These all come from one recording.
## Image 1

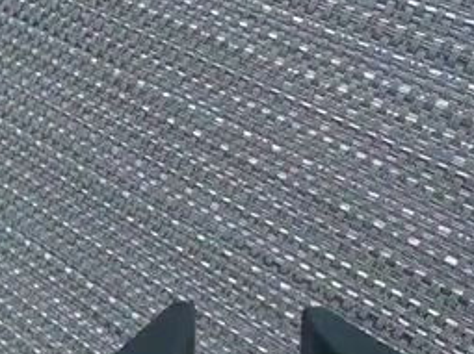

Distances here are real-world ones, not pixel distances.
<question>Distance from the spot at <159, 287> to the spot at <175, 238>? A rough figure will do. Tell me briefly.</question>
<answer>Looks like 2 centimetres.</answer>
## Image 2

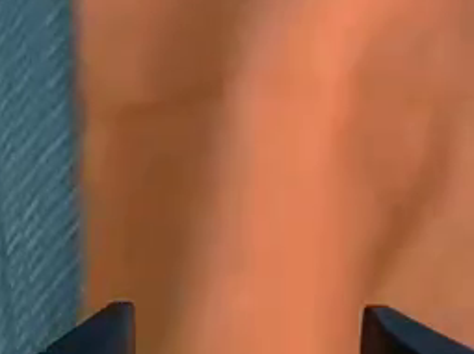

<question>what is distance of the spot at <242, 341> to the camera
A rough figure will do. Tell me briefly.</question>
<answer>Roughly 17 centimetres.</answer>
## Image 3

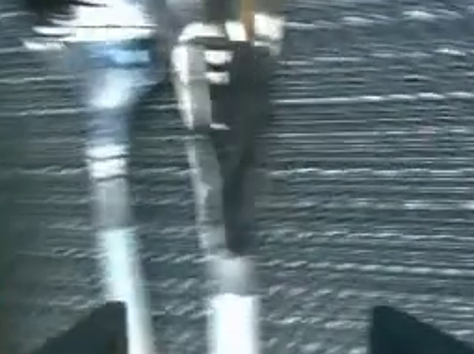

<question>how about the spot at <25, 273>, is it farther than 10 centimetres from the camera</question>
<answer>yes</answer>
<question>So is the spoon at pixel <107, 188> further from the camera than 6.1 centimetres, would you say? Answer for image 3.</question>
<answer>yes</answer>
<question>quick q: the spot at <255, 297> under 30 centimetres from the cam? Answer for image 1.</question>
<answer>yes</answer>
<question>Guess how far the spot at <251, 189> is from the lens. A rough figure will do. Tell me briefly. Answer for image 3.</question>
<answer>I'd estimate 14 centimetres.</answer>
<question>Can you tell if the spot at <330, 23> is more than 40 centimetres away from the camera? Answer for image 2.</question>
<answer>no</answer>
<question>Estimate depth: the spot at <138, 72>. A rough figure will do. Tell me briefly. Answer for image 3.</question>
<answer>It's roughly 14 centimetres from the lens.</answer>
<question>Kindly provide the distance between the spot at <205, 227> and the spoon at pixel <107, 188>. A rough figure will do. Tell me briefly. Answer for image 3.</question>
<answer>My estimate is 3 centimetres.</answer>
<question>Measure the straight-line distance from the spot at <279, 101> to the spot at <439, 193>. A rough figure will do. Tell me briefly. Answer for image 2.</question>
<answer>It's about 5 centimetres.</answer>
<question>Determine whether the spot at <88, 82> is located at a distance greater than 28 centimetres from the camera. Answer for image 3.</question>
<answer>no</answer>
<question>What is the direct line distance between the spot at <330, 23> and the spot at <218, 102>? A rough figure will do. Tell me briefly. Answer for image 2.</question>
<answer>Around 4 centimetres.</answer>
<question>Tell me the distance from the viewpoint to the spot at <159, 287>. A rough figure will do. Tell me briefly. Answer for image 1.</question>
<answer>Looks like 20 centimetres.</answer>
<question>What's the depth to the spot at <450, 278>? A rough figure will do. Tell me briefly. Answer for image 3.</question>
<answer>About 13 centimetres.</answer>
